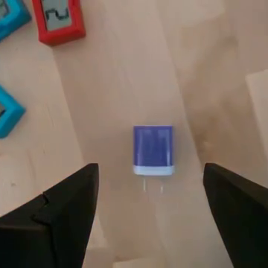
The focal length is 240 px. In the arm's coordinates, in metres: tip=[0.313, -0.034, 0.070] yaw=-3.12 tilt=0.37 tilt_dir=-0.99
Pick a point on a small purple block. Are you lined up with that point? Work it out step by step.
Small purple block: at (153, 147)
Where the gripper would land: (165, 155)
Error right in the picture ≈ -0.008 m
Error up in the picture ≈ 0.005 m
Picture right, in the arm's axes = (cos(yaw), sin(yaw)) = (cos(-3.12), sin(-3.12)) = (-1.000, -0.022)
Picture up, in the arm's axes = (-sin(yaw), cos(yaw)) = (0.022, -1.000)
Move = error right × picture right + error up × picture up = -0.008 × (-1.000, -0.022) + 0.005 × (0.022, -1.000) = (0.008, -0.005) m
New position = tip + move = (0.313, -0.034) + (0.008, -0.005) = (0.321, -0.039) m
Length of the move = √(0.008² + (-0.005)²) = 0.009 m
Lined up (within 0.02 m)? 0.009 < 0.02, so yes
